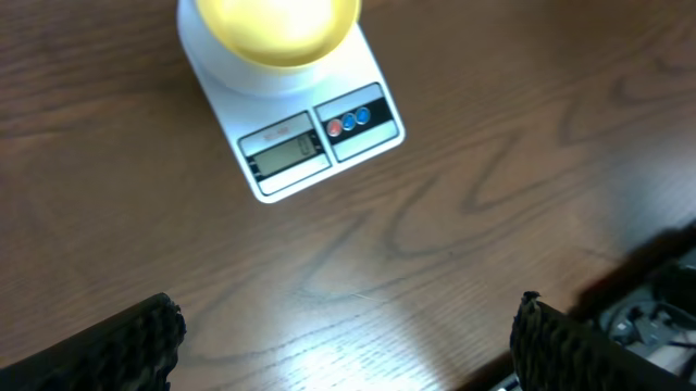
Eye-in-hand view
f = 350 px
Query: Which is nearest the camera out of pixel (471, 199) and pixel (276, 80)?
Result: pixel (276, 80)
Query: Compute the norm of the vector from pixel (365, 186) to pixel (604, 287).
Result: 11.5 inches
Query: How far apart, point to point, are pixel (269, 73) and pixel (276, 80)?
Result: 0.7 inches
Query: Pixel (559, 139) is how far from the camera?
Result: 15.3 inches
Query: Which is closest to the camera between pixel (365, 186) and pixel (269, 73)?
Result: pixel (269, 73)
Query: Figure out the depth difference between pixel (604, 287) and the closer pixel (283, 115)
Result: 3.2 inches
